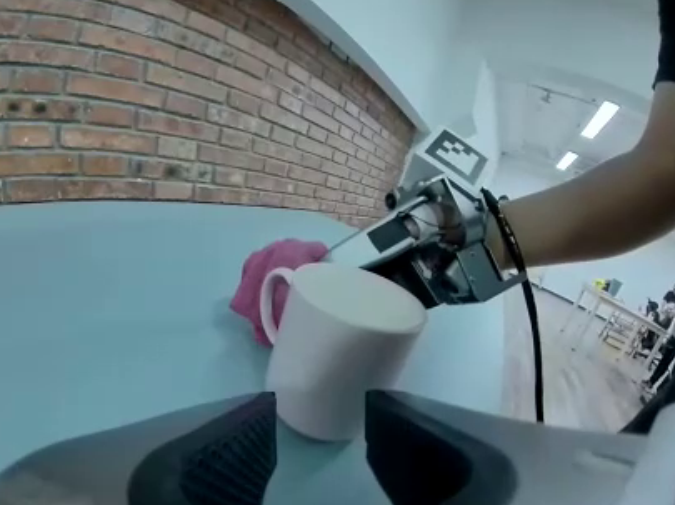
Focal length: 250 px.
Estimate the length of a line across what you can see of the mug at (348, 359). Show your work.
True span ≈ 6.6 cm
Edge pixels: (280, 325), (391, 380)
Span in pixels = √((391 − 280)² + (380 − 325)²) = 124 px
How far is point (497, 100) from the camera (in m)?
2.571
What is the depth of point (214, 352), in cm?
19.1
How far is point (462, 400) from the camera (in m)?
0.195
